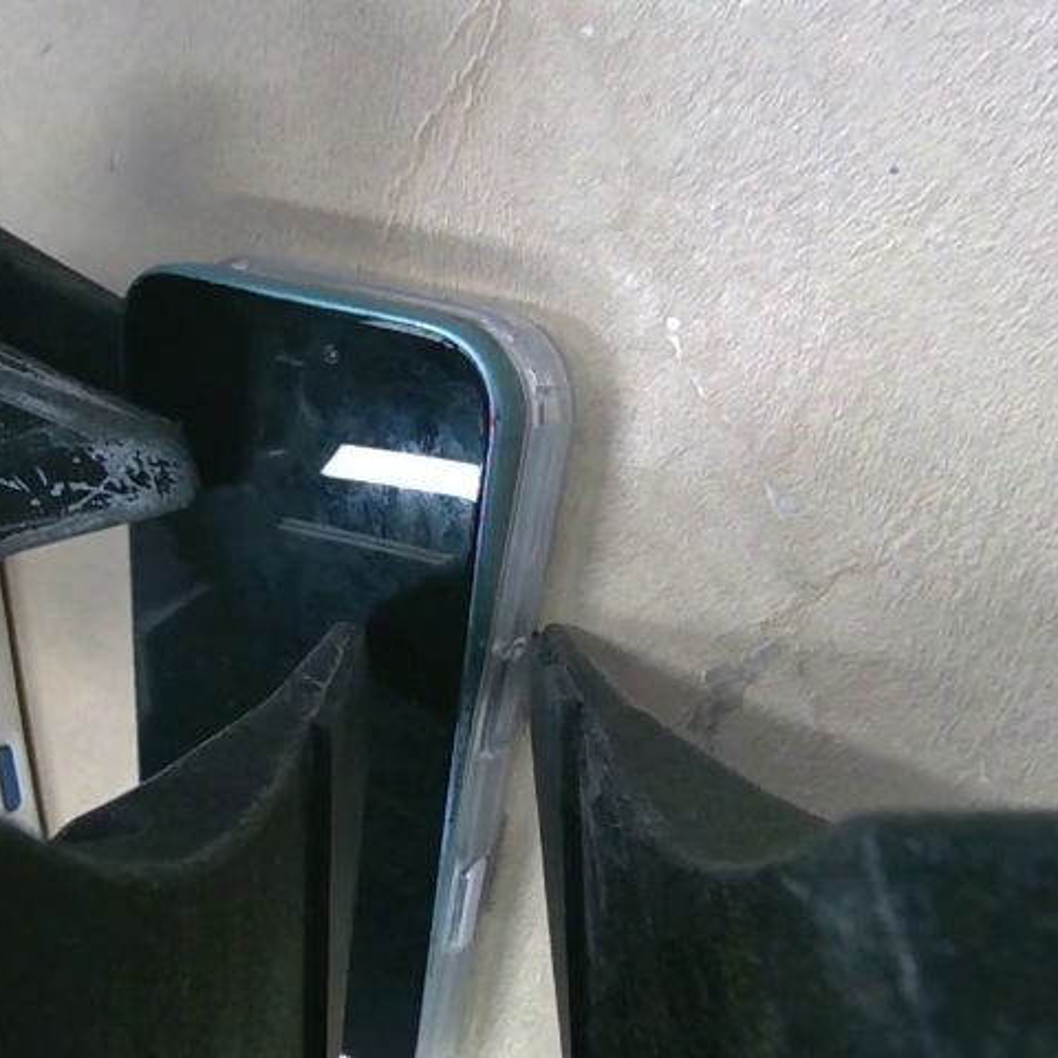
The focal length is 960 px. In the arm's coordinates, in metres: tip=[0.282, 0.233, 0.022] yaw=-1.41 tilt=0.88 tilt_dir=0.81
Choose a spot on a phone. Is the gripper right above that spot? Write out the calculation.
Phone: at (369, 402)
Spot straight below the gripper: (450, 642)
Offset right in the picture ≈ -0.008 m
Offset up in the picture ≈ 0.037 m
Picture right, in the arm's axes = (cos(yaw), sin(yaw)) = (cos(-1.41), sin(-1.41)) = (0.160, -0.987)
Picture up, in the arm's axes = (-sin(yaw), cos(yaw)) = (0.987, 0.160)
Move = offset right * picture right + offset up * picture up = -0.008 * (0.160, -0.987) + 0.037 * (0.987, 0.160) = (0.035, 0.014) m
Target = tip + move = (0.282, 0.233) + (0.035, 0.014) = (0.317, 0.247) m
Length of the move = sqrt(0.035^2 + 0.014^2) = 0.038 m
Lined up (within 0.02 m)? 0.038 >= 0.02, so no
